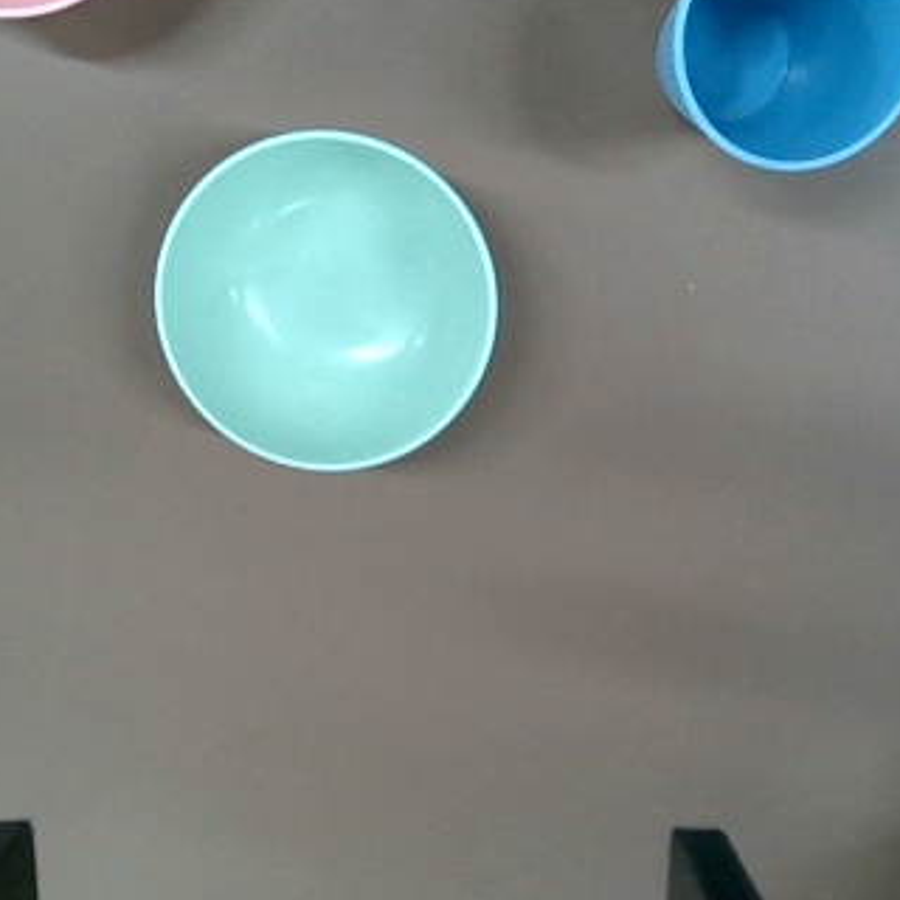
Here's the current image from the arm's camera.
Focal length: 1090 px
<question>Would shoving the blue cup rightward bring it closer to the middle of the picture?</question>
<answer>no</answer>
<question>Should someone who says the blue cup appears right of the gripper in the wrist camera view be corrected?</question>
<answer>no</answer>
